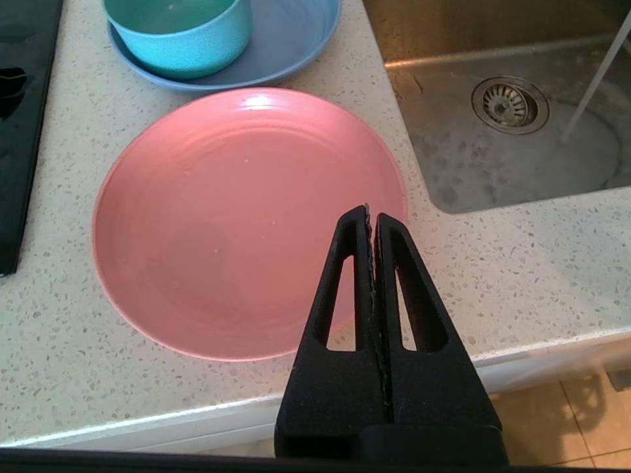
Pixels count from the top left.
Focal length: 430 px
1. Find the depth of the pink plate @ (233, 217).
0.306 m
2. What's the additional depth of pixel (490, 62) compared with pixel (16, 364)?
0.435 m
3. How far from the camera would you say pixel (281, 219) is?
0.305 m
4. Measure how much further back pixel (282, 66) is relative to pixel (480, 324).
0.100 m
5. What's the z-distance of pixel (123, 118) from the camera?
0.352 m
6. Estimate the distance that separates pixel (281, 219) and the pink plate @ (233, 217).
0.034 m
7. I want to know how far pixel (620, 351) is from the camera.
0.302 m
8. How far does pixel (16, 364) sit from pixel (490, 62)?
0.740 m
